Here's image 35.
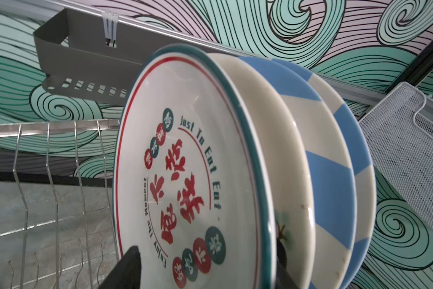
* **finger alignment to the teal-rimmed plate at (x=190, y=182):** left by 0.1 inches / up by 0.5 inches
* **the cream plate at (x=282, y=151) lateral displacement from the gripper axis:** right by 1.5 inches
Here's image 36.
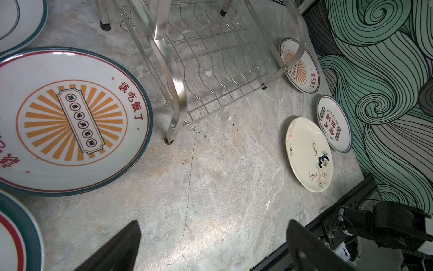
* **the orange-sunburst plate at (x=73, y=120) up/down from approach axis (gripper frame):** up by 0.4 inches
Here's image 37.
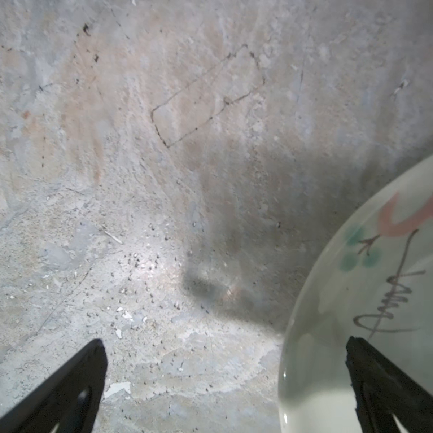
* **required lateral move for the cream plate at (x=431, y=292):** right
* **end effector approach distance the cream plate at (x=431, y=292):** 0.4 inches
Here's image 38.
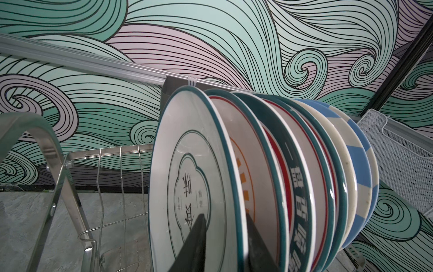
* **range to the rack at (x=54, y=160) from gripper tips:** 7.8 inches
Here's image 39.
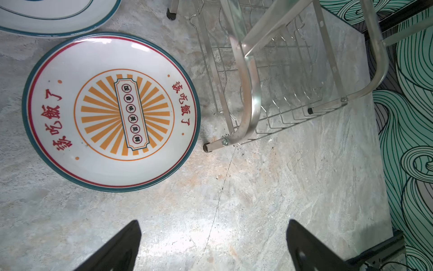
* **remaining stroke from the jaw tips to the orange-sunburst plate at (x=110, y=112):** 5.6 inches
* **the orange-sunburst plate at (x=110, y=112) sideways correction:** left by 5.5 inches
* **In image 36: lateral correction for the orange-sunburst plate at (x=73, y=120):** left
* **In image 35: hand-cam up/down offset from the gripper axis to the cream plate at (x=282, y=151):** up by 1.8 inches
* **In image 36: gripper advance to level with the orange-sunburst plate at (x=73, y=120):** 6.0 inches
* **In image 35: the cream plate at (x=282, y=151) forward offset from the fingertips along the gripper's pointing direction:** 0.6 inches
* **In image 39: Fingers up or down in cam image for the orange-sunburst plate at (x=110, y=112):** up
